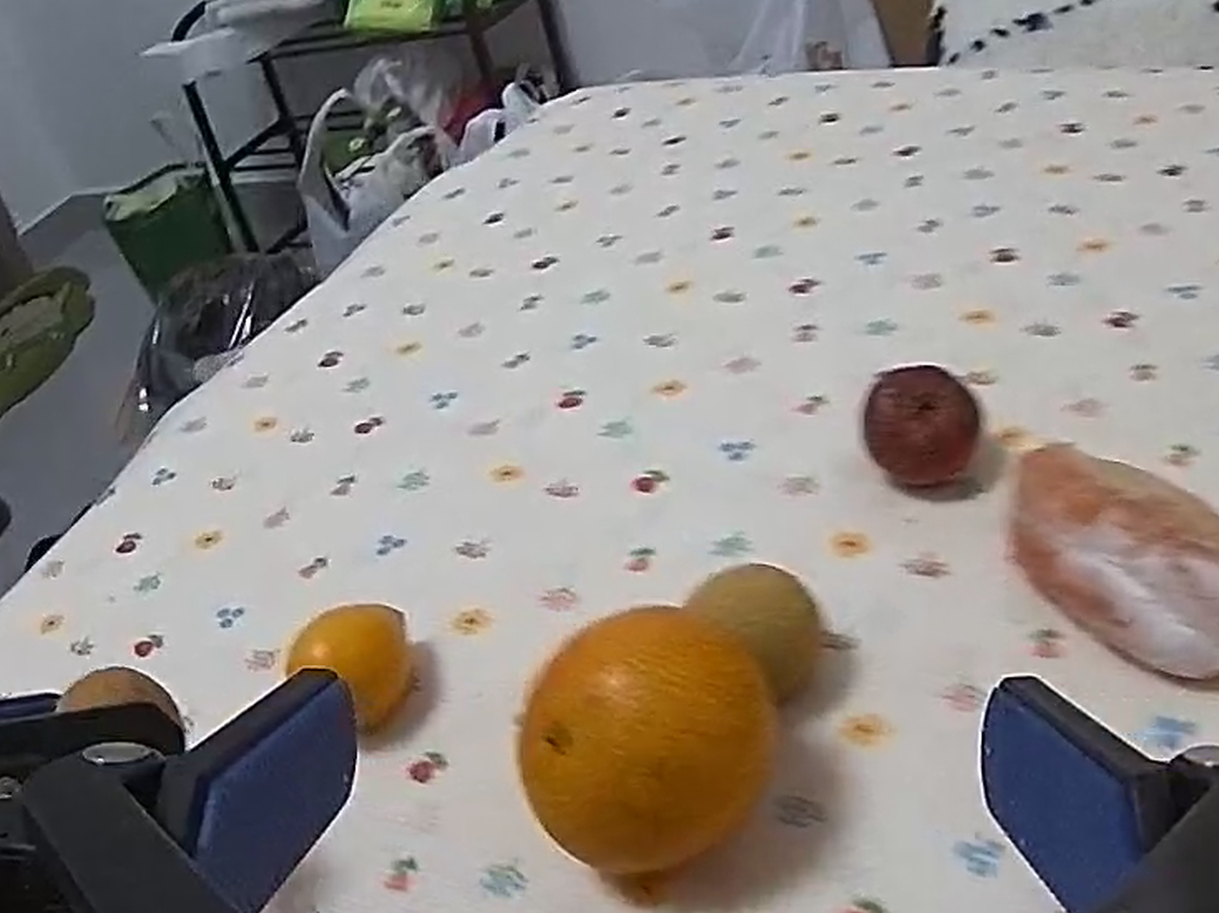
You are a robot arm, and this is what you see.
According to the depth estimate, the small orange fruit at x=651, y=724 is 18.1 centimetres from the camera.
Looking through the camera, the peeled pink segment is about 20.9 centimetres away.
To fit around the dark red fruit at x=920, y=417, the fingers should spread 2.5 centimetres.
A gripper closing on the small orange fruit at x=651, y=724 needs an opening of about 4.2 centimetres.
